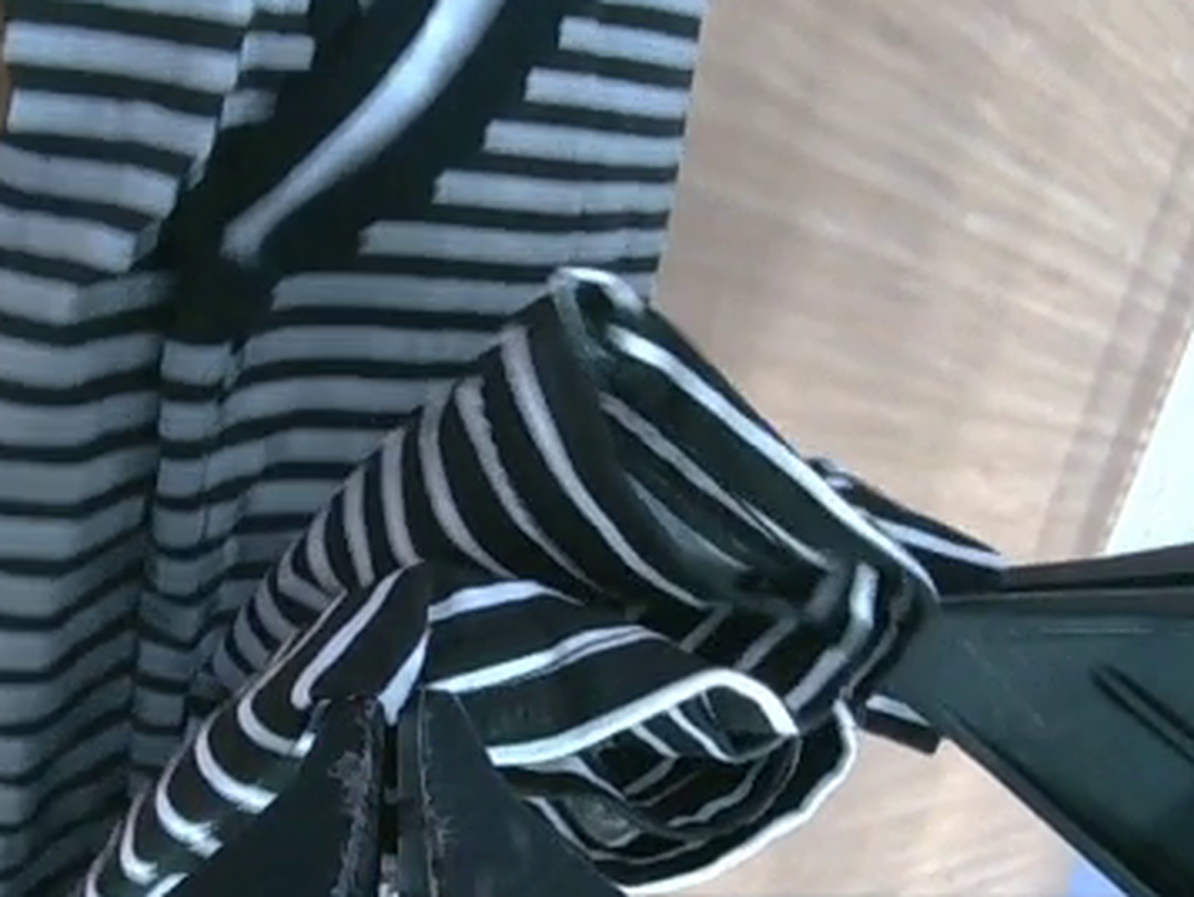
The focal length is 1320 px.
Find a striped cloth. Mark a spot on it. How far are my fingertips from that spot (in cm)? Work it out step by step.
Where the fingertips would meet: pixel (398, 694), depth ≈ 14.9 cm
Striped cloth: pixel (667, 607), depth ≈ 19.7 cm
Ahead = object depth - fingertip depth = 19.7 - 14.9 = 4.8 cm
Right of the fingertips ≈ 3.9 cm
Down from the fingertips ≈ -0.7 cm
Straight-line distance = √(ahead² + right² + down²) = √(4.8² + 3.9² + (-0.7)²) = 6.2 cm
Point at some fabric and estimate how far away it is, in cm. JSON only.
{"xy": [182, 383], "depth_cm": 21.4}
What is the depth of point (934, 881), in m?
0.57
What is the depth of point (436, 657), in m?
0.17
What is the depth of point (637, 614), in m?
0.20
